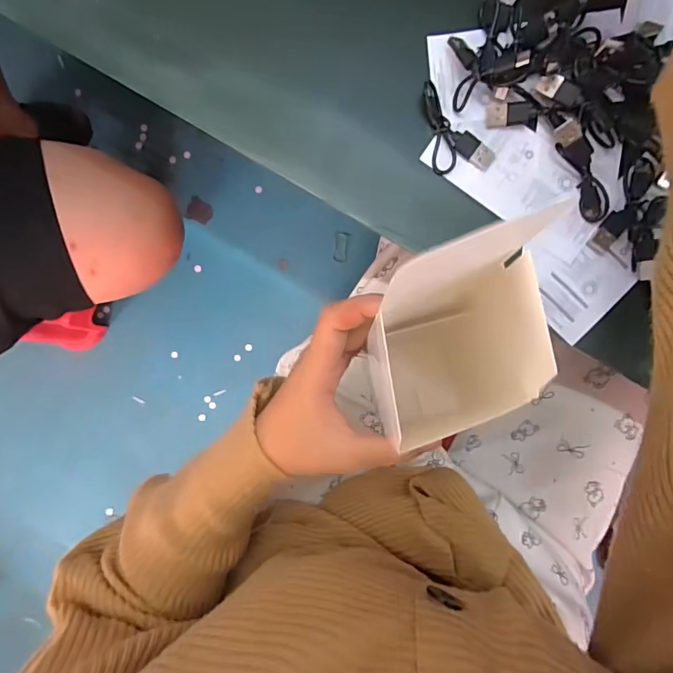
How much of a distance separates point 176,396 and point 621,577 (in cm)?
105.8

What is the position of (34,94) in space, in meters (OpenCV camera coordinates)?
(-0.662, -0.531, 1.027)

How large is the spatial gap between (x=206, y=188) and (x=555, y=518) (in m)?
0.93

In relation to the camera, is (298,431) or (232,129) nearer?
(298,431)

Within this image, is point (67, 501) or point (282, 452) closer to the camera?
point (282, 452)

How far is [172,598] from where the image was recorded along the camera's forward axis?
0.32 m

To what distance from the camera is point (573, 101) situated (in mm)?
284

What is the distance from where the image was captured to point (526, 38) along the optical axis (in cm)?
28.9

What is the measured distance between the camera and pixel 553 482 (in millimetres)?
448

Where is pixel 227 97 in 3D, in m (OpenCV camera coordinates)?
(-0.072, -0.158, 0.310)

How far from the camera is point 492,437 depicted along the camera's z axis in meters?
0.50

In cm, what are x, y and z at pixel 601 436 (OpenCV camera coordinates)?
(24.2, 9.1, 42.8)

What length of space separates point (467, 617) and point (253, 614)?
0.377 ft

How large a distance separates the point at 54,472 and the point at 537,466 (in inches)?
45.56

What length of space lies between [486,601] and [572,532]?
222 mm

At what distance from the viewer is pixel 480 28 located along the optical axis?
0.30 meters

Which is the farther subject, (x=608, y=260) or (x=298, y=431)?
(x=608, y=260)

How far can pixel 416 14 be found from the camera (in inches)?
11.93

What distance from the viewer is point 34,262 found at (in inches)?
20.15

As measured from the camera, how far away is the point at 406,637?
0.784ft

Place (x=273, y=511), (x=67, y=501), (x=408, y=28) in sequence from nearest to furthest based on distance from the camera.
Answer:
1. (x=408, y=28)
2. (x=273, y=511)
3. (x=67, y=501)

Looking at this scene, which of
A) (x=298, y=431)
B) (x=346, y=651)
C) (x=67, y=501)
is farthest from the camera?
(x=67, y=501)

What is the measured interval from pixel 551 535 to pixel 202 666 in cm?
35.9
